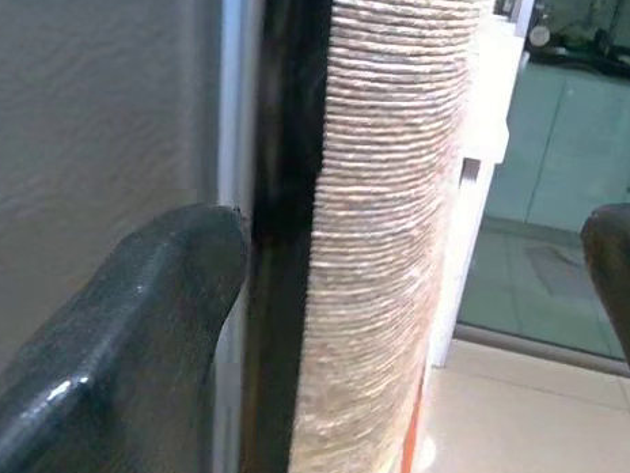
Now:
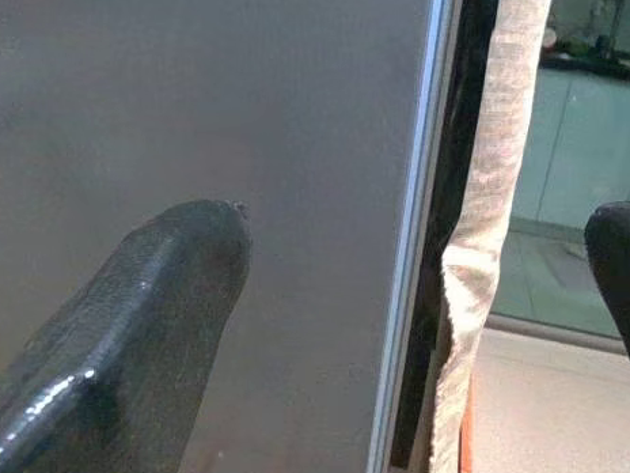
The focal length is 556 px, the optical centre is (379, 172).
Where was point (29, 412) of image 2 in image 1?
on the gripper
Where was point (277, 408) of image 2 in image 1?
out of view
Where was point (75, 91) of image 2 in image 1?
out of view
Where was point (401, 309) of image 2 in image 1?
out of view
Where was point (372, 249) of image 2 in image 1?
out of view
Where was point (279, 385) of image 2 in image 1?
out of view
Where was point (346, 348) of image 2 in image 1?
out of view
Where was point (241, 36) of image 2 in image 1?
out of view
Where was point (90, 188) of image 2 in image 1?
out of view
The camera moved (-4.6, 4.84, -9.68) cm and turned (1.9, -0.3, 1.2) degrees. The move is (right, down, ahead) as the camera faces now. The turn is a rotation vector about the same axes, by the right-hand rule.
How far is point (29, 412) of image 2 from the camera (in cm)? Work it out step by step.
In image 1: it moves with the camera, so can't triangulate
Depth by eye ≈ 5.2 cm
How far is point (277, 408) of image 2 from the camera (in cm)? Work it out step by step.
In image 1: out of view, so can't triangulate
Depth by eye ≈ 25.3 cm
